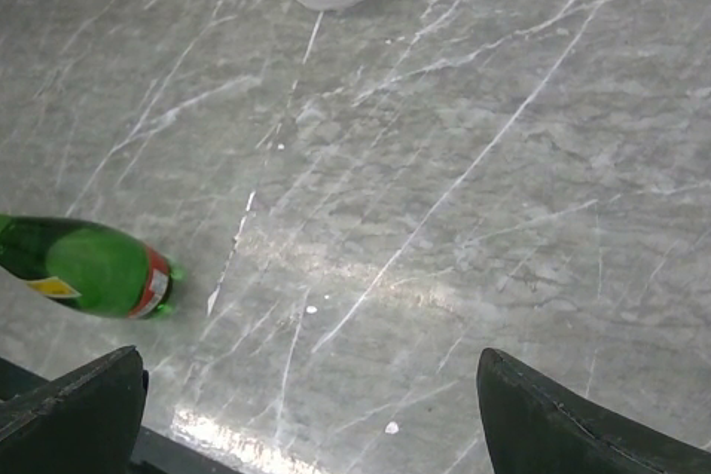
[request] Suppose the arm on whichever side of the frame is closer handles the bottle seen at (91,268). Is that the right-side arm?
[reply] no
[request] If someone looks at this photo as it is, which side, left or right, should they search for the bottle seen at (91,268)?
[reply] left
